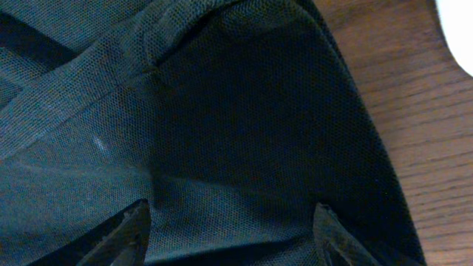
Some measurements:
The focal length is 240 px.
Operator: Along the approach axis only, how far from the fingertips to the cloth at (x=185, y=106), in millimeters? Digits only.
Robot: 17
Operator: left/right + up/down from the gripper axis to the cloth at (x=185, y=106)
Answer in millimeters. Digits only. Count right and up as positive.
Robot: [-19, 41]
